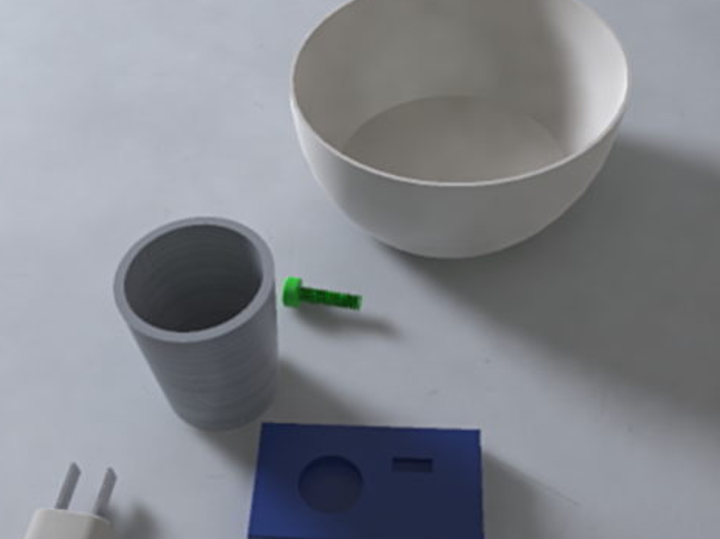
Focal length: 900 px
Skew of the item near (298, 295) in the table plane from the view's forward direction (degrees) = 75
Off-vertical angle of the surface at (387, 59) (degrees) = 19
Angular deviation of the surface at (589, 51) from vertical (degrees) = 6
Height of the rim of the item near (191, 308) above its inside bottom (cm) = 5.4
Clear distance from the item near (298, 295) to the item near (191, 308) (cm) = 1.5
